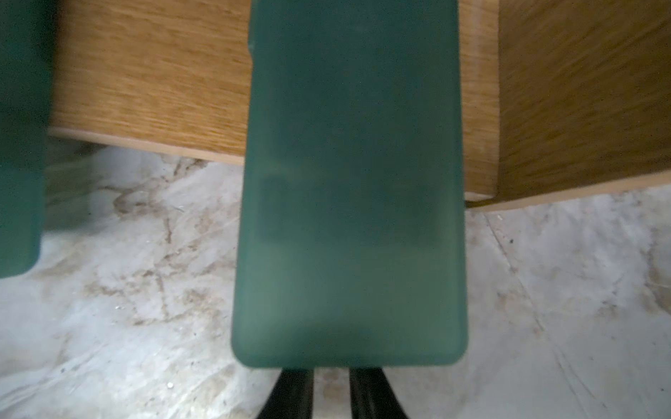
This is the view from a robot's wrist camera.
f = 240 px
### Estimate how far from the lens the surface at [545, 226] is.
Its depth is about 13.1 cm.

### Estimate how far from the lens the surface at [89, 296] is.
Its depth is about 10.2 cm.

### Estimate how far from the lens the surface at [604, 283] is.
Its depth is about 13.2 cm.

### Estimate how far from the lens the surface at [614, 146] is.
Its depth is about 6.9 cm.

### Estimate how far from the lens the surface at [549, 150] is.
Its depth is about 8.7 cm.

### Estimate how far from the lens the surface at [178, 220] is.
Its depth is about 11.0 cm.

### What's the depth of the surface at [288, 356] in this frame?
Around 6.3 cm.

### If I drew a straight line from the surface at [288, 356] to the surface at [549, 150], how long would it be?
Best guess: 10.9 cm.

